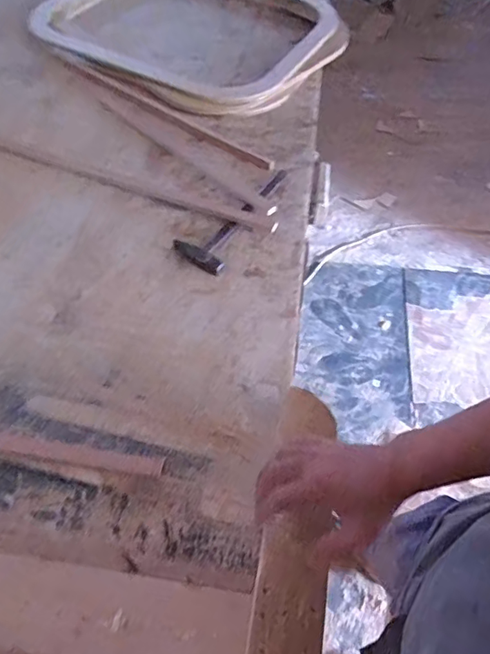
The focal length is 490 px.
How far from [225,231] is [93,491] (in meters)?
0.460

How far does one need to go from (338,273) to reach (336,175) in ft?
1.941

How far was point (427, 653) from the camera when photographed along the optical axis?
1.133 feet

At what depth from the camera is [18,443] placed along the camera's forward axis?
63.3cm

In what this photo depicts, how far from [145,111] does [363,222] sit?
113.3 centimetres

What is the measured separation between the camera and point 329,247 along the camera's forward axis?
1.845m

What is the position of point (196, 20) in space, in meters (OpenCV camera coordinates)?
(-0.123, -0.774, 1.234)

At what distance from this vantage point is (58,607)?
1.666 feet

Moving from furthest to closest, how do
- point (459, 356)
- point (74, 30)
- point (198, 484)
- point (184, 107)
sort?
point (459, 356)
point (74, 30)
point (184, 107)
point (198, 484)

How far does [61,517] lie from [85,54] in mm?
983

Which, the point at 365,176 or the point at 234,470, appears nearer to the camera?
the point at 234,470

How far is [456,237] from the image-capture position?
1.888m

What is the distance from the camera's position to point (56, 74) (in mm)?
1093

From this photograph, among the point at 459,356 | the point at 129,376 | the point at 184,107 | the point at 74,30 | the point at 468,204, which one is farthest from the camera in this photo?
the point at 468,204

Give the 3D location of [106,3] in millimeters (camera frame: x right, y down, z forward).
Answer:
(-342, -799, 1208)

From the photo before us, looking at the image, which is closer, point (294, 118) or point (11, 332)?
point (11, 332)

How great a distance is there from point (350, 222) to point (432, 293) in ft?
1.444

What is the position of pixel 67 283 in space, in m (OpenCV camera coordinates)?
(-0.288, -0.071, 0.792)

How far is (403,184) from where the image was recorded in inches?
81.80

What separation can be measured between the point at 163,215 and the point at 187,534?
54.3 centimetres

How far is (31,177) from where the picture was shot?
91.3 cm

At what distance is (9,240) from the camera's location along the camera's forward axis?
0.841m
